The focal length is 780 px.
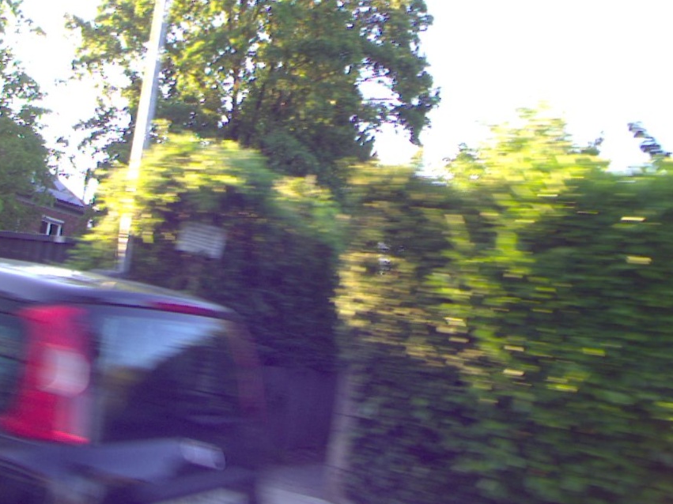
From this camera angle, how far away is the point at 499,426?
18.6 ft

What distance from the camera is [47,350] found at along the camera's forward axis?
7.09 ft

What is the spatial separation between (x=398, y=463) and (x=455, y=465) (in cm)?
44

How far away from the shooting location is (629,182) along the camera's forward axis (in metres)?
5.64

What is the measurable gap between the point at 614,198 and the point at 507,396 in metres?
1.43

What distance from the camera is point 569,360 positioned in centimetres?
546

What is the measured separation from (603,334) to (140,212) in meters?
4.00

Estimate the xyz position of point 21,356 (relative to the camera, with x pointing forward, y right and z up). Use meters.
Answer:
(2.18, -0.93, -0.30)

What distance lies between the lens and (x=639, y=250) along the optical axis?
5.40 meters

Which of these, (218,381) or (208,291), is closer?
(218,381)

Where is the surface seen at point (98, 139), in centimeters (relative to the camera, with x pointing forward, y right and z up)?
(2243, -703, 321)

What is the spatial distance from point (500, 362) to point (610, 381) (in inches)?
26.7

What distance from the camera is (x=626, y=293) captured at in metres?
5.41

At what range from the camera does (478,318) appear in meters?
5.71

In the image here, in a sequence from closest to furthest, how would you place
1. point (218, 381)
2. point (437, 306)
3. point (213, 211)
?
point (218, 381), point (437, 306), point (213, 211)

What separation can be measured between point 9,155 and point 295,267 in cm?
998

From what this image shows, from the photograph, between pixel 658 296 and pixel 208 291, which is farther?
pixel 208 291

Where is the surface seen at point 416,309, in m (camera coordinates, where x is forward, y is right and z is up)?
(5.98, 0.57, -0.42)

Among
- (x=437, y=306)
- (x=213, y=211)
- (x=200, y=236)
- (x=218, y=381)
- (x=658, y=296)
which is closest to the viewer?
(x=218, y=381)

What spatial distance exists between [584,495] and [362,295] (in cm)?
202

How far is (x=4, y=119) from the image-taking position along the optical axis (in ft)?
60.2

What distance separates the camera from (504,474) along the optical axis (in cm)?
587

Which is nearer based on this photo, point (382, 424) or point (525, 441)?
point (525, 441)
